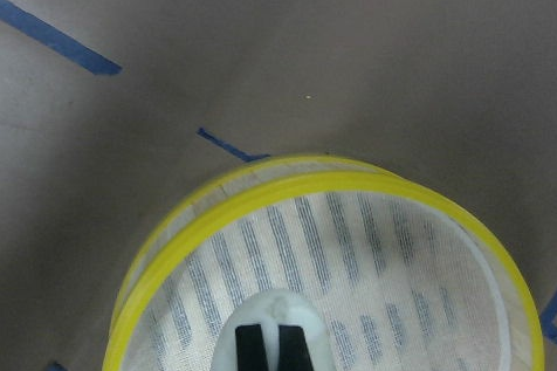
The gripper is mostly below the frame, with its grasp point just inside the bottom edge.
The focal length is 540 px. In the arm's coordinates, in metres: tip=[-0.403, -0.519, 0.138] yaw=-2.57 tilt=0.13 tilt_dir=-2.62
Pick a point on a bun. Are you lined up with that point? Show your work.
Bun: pixel (279, 309)
Where the gripper would land: (233, 280)
Gap right in the picture ≈ 0.006 m
Gap up in the picture ≈ 0.013 m (measured in the arm's xy plane; from this camera angle, the point appears below the landing spot)
Picture right, in the arm's axes = (cos(yaw), sin(yaw)) = (cos(-2.57), sin(-2.57)) = (-0.841, -0.541)
Picture up, in the arm's axes = (-sin(yaw), cos(yaw)) = (0.541, -0.841)
Move = gap right × picture right + gap up × picture up = 0.006 × (-0.841, -0.541) + 0.013 × (0.541, -0.841) = (0.002, -0.014) m
New position = tip + move = (-0.403, -0.519) + (0.002, -0.014) = (-0.401, -0.533) m
Distance to move = √(0.002² + (-0.014)²) = 0.014 m
Lined up (within 0.02 m)? 0.014 < 0.02, so yes
